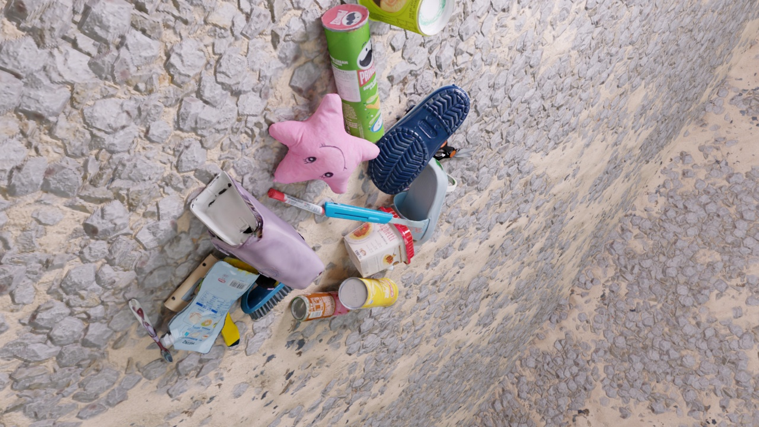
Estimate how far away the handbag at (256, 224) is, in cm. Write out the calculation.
Edge pixels: (200, 193), (311, 283)
Actual size across the line of sight ≈ 23.3 cm
Size in pixels = √((311 - 200)² + (283 - 193)²) = 143 px
Focal length ≈ 540 px
Distance = focal length · actual size / size in pixels = 540 · 23.3 / 143 = 88.0 cm
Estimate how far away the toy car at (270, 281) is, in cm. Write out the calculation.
Edge pixels: (304, 238), (260, 287)
Actual size across the line of sight ≈ 12.1 cm
Size in pixels = √((304 - 260)² + (287 - 238)²) = 66 px
Distance = focal length · actual size / size in pixels = 540 · 12.1 / 66 = 99.0 cm
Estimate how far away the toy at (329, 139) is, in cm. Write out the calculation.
Edge pixels: (268, 128), (379, 151)
Actual size across the line of sight ≈ 19.1 cm
Size in pixels = √((379 - 268)² + (151 - 128)²) = 113 px
Distance = focal length · actual size / size in pixels = 540 · 19.1 / 113 = 91.3 cm
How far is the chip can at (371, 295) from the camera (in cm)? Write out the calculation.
Edge pixels: (337, 293), (398, 293)
Actual size across the line of sight ≈ 14.0 cm
Size in pixels = 398 - 337 = 61 px
Distance = focal length · actual size / size in pixels = 540 · 14.0 / 61 = 123.9 cm
